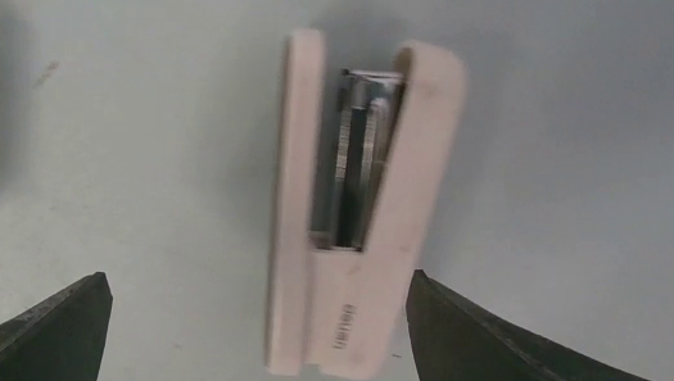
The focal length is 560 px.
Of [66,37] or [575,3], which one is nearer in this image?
[66,37]

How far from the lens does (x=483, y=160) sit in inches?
7.49

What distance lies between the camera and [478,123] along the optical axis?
0.187 metres

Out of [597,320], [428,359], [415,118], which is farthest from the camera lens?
[597,320]

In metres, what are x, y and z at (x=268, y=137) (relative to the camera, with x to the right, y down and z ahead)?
(-0.022, -0.017, 0.177)

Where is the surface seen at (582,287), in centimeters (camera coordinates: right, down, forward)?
(8.6, 3.5, 20.7)

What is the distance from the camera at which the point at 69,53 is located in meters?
0.161

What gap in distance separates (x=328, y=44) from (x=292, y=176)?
47 mm

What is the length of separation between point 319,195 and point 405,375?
3.39 inches

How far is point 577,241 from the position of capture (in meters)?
0.203

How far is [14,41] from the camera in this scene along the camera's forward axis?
15.8cm

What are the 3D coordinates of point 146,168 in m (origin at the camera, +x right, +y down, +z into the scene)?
(-0.062, -0.007, 0.173)

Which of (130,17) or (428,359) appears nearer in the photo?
(428,359)

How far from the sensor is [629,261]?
0.208m

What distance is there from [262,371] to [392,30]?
0.409 ft

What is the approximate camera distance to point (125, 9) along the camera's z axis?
16.1 cm

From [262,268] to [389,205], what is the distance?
5.4 centimetres

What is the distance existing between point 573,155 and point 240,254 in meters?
0.115

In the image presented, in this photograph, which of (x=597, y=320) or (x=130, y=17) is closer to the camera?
(x=130, y=17)

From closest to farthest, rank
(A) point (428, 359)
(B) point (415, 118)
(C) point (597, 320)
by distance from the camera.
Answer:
(A) point (428, 359) → (B) point (415, 118) → (C) point (597, 320)

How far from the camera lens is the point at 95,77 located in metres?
0.164

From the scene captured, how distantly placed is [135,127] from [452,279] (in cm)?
11.9

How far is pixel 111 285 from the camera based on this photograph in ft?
0.593
